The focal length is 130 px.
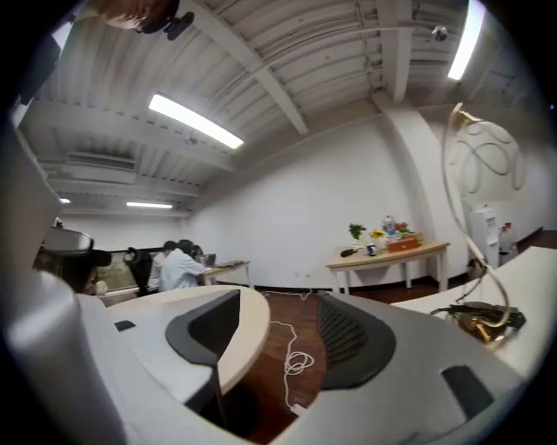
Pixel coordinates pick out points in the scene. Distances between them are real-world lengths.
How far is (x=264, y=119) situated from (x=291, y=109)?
24.01 inches

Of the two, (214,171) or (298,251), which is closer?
(298,251)

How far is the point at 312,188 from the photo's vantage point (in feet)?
6.76

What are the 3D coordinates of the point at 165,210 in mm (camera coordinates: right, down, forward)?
(-3741, -490, 3476)

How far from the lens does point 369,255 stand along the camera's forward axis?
93.6cm

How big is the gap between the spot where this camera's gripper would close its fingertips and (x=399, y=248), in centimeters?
118.0

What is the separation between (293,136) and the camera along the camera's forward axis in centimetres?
206.5

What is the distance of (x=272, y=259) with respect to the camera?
245.8 cm

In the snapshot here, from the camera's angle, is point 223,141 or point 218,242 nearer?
point 223,141

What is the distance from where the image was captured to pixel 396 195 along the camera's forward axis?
1471 millimetres

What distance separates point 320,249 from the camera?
79.56 inches

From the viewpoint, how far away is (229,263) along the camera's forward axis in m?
1.72

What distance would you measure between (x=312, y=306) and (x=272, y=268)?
1.03m

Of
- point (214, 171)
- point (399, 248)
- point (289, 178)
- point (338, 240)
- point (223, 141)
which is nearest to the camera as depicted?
point (399, 248)

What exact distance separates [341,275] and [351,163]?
5.646 feet

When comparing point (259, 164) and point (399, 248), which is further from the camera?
point (259, 164)

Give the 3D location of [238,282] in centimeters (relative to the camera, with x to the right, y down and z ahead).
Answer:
(-101.5, 138.1, 293.1)

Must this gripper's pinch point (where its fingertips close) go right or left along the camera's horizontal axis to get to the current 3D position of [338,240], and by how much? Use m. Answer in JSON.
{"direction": "right", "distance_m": 0.898}

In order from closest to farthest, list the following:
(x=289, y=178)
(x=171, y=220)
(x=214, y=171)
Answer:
1. (x=289, y=178)
2. (x=214, y=171)
3. (x=171, y=220)

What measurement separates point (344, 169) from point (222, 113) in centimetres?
205.9

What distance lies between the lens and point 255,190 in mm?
2611

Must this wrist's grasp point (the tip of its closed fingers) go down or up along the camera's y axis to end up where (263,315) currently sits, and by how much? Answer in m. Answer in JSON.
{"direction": "down", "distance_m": 0.304}

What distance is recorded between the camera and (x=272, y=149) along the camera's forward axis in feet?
7.45

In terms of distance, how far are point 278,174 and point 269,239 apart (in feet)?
4.09

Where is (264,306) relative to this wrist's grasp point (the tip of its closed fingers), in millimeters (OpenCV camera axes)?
(-65, 310, 425)

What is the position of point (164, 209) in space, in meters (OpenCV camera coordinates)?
(-3.782, -0.545, 3.433)

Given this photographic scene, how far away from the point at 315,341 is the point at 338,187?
2007 millimetres
